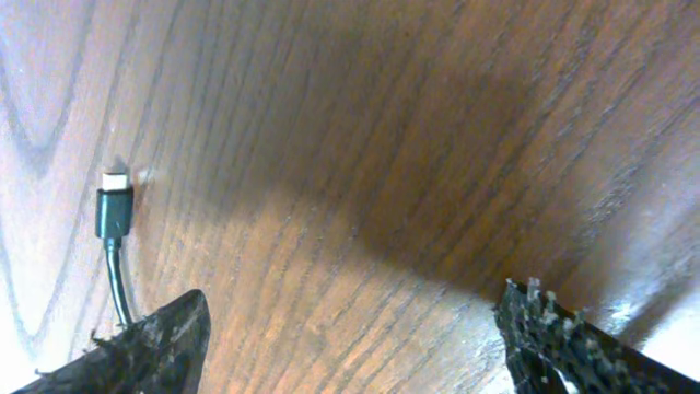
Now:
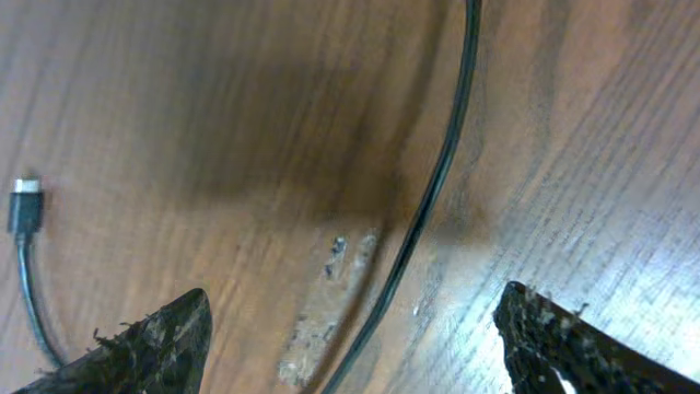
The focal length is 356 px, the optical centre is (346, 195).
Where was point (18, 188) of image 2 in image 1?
[105, 185]
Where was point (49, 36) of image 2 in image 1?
out of view
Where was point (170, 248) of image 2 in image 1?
[288, 288]
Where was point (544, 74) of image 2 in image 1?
out of view
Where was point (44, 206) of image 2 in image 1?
[133, 206]
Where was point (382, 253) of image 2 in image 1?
hidden
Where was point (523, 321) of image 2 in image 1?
on the gripper
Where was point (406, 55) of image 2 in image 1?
out of view
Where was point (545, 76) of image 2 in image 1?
out of view
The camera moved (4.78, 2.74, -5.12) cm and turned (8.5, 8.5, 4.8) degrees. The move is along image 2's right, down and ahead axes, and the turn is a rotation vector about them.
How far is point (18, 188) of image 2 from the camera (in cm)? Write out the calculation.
Same point in image 1: (105, 185)
Lens distortion: small
Corrected for the turn = (105, 185) rotated by (-8.5, -8.5, -4.8) degrees = (17, 266)
Shift in y = 266 − 188 = 78 px
Pixels from centre = 266 − 195 = 71 px
Depth = (focal length × move down − pixels from centre × move ahead) ÷ shift = (356 × 2.74 − 71 × (-5.12)) ÷ 78 = (975.44 − (-363.52)) ÷ 78 = 1338.96 ÷ 78 = 17.2 cm
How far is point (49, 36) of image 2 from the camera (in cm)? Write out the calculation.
Same point in image 1: out of view, so can't triangulate
Estimated depth ≈ 16.6 cm
